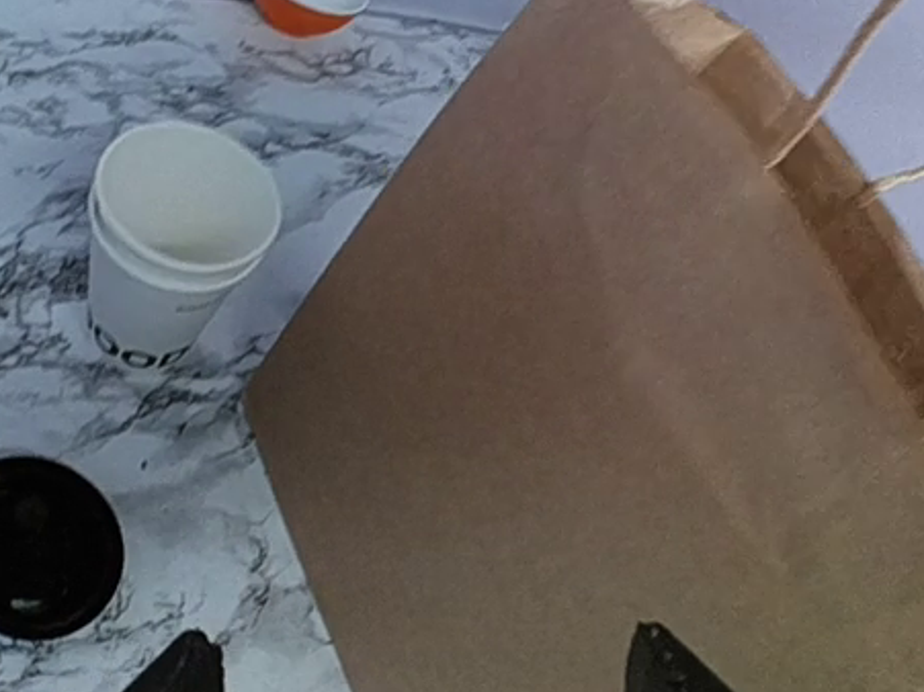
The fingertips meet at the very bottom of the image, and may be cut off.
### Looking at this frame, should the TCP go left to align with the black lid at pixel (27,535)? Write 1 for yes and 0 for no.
1

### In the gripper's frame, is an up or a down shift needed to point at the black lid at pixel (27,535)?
down

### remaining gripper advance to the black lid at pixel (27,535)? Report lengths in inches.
5.9

